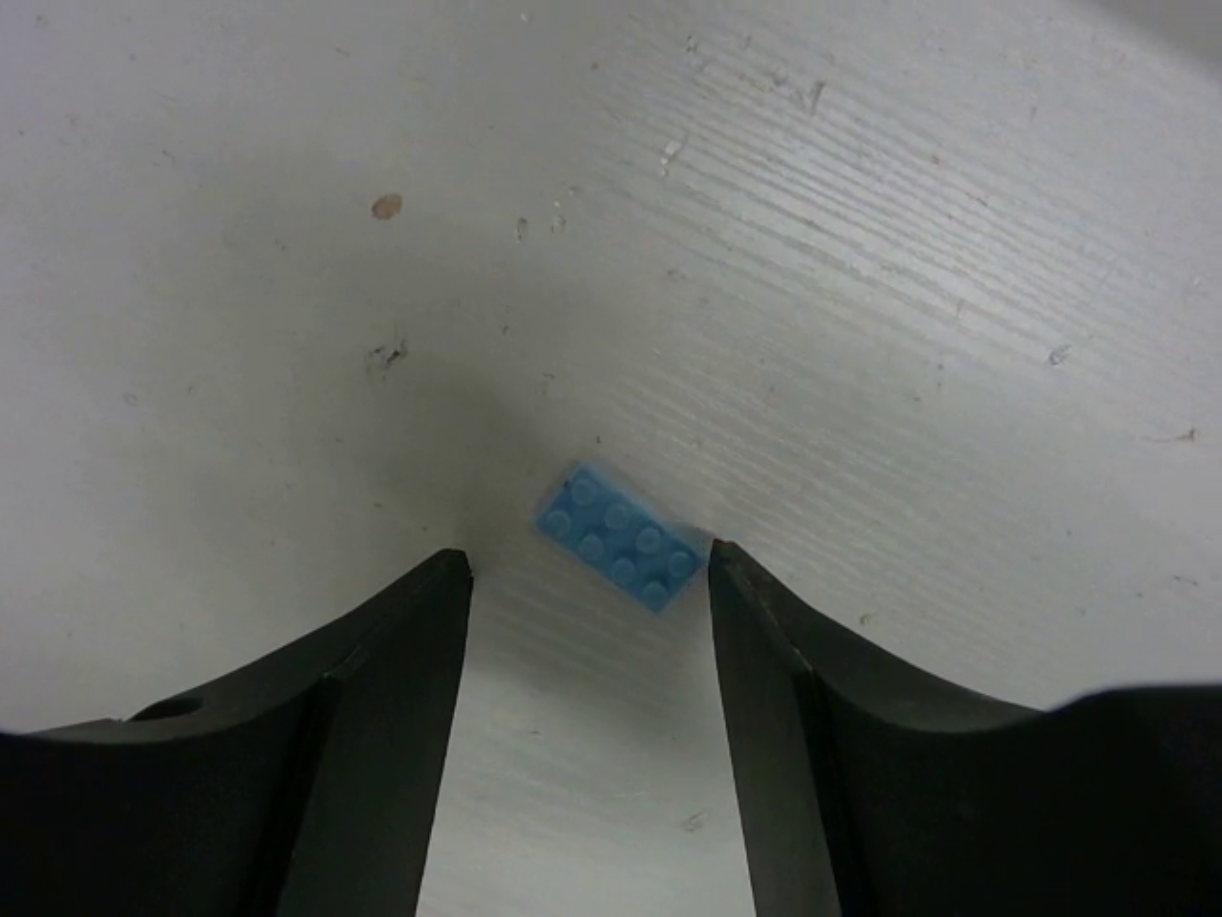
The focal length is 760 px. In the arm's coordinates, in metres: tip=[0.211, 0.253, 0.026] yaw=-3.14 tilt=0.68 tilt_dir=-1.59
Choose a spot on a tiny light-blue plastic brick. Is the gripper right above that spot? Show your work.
Tiny light-blue plastic brick: pixel (592, 516)
Spot straight below the gripper: (588, 558)
Error right in the image ≈ 0.001 m
Error up in the image ≈ 0.008 m
Image right, in the arm's axes = (cos(yaw), sin(yaw)) = (cos(-3.14), sin(-3.14)) = (-1.000, -0.002)
Image up, in the arm's axes = (-sin(yaw), cos(yaw)) = (0.002, -1.000)
Move = error right × image right + error up × image up = 0.001 × (-1.000, -0.002) + 0.008 × (0.002, -1.000) = (-0.001, -0.008) m
New position = tip + move = (0.211, 0.253) + (-0.001, -0.008) = (0.210, 0.245) m
Distance to move = √((-0.001)² + (-0.008)²) = 0.008 m
Lined up (within 0.02 m)? 0.008 < 0.02, so yes
